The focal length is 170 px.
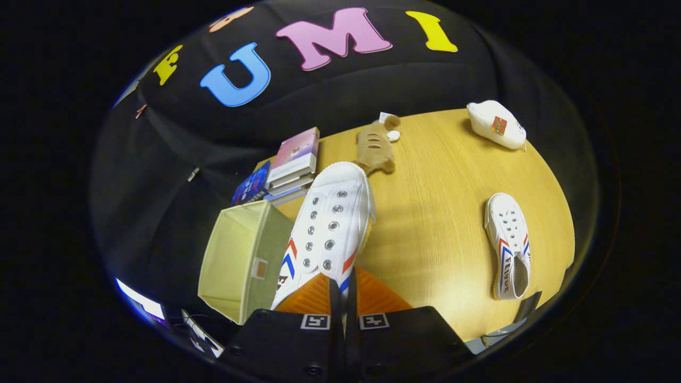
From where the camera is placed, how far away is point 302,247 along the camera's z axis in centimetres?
14.3

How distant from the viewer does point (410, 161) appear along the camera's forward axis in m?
0.441

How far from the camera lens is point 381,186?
0.429 m

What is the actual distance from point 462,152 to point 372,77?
1.491 ft

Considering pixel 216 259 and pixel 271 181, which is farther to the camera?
pixel 271 181

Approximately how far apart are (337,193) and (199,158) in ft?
3.748

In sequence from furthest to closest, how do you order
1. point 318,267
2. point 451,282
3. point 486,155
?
point 486,155 > point 451,282 > point 318,267

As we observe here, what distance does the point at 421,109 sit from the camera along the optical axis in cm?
60.1

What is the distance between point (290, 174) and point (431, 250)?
0.410 meters

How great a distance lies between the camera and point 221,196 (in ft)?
3.193

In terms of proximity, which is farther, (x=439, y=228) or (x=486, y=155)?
(x=486, y=155)

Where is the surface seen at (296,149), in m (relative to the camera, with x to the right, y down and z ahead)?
(-0.161, -0.187, 0.545)

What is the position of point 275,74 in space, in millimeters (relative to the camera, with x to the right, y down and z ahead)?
(-273, -556, 474)

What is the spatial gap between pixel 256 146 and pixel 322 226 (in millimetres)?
897

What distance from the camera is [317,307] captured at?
0.268 ft

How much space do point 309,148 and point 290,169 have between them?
4.00 inches

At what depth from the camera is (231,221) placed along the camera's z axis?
39.2cm

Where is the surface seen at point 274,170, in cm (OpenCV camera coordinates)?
(-22.2, -10.1, 51.5)

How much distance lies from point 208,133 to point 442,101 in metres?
1.205

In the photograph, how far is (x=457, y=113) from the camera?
487mm

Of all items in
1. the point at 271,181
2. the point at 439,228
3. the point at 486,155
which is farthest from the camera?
the point at 271,181

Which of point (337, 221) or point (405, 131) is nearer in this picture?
point (337, 221)

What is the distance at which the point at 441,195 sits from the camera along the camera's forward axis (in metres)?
0.342
